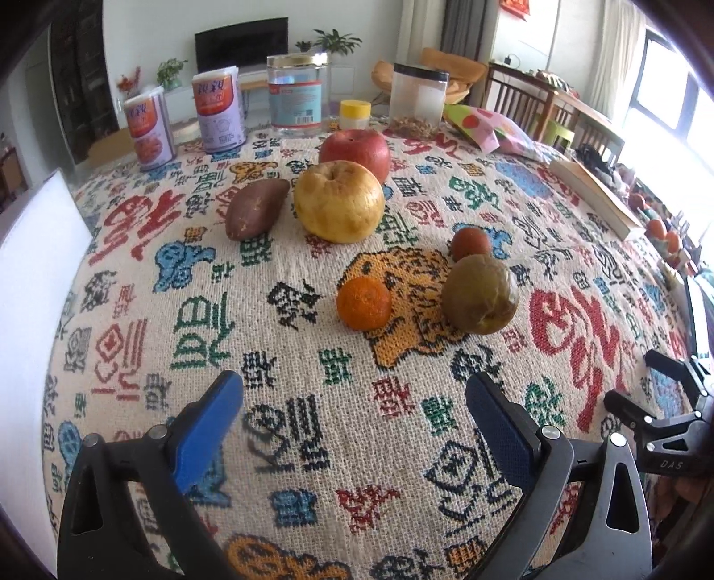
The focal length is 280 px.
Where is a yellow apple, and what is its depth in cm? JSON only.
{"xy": [338, 198], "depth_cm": 16.8}
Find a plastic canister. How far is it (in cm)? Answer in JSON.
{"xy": [217, 89], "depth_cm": 23.5}
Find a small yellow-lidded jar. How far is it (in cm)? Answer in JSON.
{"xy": [355, 113], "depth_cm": 32.6}
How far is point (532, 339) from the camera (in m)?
0.161
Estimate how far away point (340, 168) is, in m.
0.180
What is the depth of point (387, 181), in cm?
26.6
